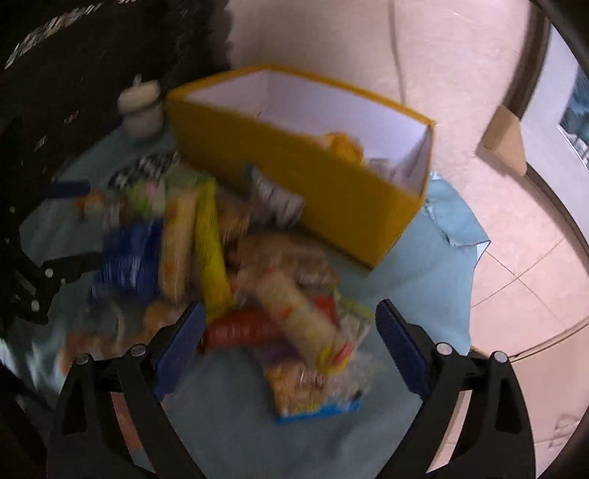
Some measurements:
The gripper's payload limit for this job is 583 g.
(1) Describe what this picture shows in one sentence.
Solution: A pile of assorted packaged items lies on a blue-grey surface beside an open yellow box, with dark gripper fingers reaching in from the edges.
(2) Would you say point (248, 142) lies more than 85 millimetres from where the camera is? Reply YES or NO.
Solution: YES
(3) How far away does point (126, 255) sit from the point where this was shot? Give it in millimeters.
Solution: 174
(4) Point (358, 79) or the snacks at (211, 264): which one is nearer the camera?
Solution: snacks at (211, 264)
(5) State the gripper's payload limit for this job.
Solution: 583 g
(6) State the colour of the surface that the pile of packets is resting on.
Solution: Blue-grey
(7) Please tell me the depth of point (271, 325) as seen from the camera. Give it in millimeters.
Solution: 172
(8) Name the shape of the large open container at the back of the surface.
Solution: Rectangular box
